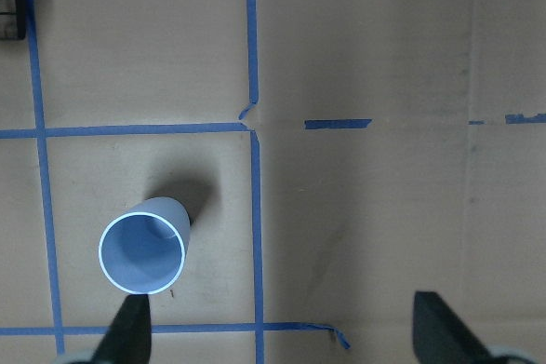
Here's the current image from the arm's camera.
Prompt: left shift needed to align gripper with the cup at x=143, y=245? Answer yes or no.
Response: Yes

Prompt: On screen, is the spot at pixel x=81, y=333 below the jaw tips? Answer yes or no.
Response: Yes

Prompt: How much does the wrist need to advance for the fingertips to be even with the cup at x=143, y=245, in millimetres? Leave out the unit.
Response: 307

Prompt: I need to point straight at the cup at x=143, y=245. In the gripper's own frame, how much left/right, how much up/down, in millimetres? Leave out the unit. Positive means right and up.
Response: -131, -89

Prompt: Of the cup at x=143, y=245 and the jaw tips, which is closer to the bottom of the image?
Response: The jaw tips

